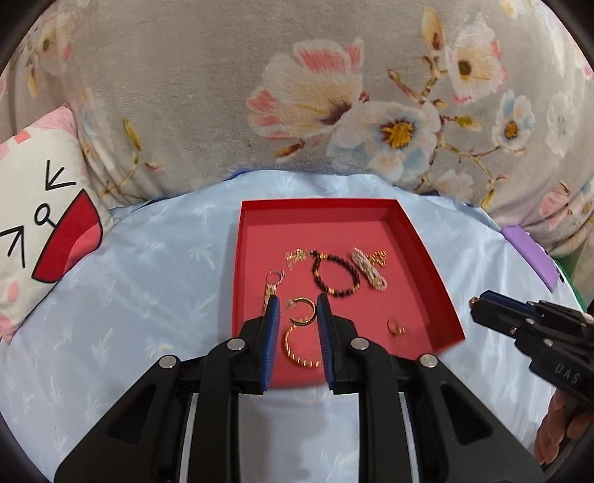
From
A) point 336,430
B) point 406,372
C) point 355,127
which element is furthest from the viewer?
point 355,127

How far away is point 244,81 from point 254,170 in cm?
17.2

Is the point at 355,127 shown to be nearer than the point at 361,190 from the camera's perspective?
Yes

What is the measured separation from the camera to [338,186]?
0.40 m

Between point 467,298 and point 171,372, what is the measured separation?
389 millimetres

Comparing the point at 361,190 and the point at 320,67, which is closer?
the point at 320,67

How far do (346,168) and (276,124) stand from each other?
159mm

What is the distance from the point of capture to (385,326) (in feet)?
0.81

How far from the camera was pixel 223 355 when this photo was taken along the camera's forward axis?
0.07 metres

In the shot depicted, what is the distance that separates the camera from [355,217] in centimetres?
36.0

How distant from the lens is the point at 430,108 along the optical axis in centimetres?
30.1

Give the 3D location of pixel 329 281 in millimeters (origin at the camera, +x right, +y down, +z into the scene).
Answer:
(42, 52, 289)

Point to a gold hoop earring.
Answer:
[303, 311]

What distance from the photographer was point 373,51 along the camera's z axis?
23.4 cm

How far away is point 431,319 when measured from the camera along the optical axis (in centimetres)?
24.7

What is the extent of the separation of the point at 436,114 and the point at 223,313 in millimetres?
466

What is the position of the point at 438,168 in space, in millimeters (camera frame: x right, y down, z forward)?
(306, -157, 410)

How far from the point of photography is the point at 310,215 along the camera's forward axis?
0.35m

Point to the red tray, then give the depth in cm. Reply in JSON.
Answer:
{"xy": [410, 244], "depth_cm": 30.7}
